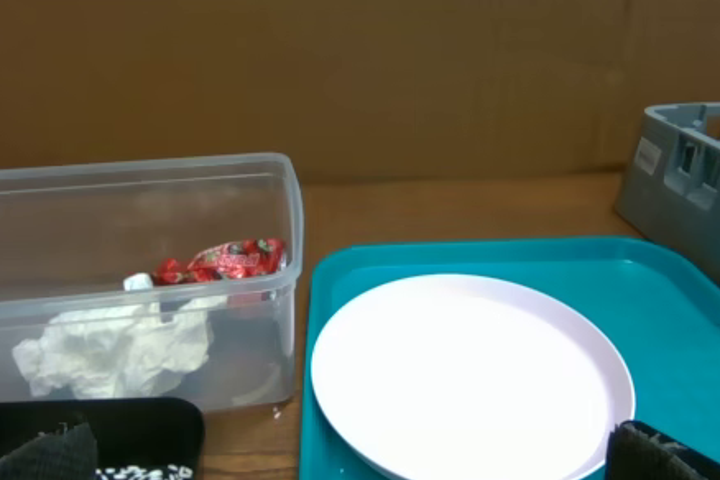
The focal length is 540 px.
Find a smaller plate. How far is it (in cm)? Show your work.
Pixel: (474, 385)
Endpoints: (319, 405), (620, 359)
Size in the image = sqrt((620 - 319)^2 + (405 - 359)^2) = 304 px
Actual size: about 18.3 cm
Distance = focal length * actual size / size in the image = 540 * 18.3 / 304 = 32.5 cm
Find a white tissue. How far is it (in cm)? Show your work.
Pixel: (109, 352)
Endpoints: (16, 361), (208, 344)
Size in the image = sqrt((208 - 16)^2 + (361 - 344)^2) = 193 px
Actual size: about 9.6 cm
Distance = focal length * actual size / size in the image = 540 * 9.6 / 193 = 26.9 cm
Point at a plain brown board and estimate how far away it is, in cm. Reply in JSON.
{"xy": [390, 68], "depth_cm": 55.8}
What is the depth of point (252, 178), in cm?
41.6
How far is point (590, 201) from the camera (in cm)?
57.1
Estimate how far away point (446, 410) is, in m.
0.31
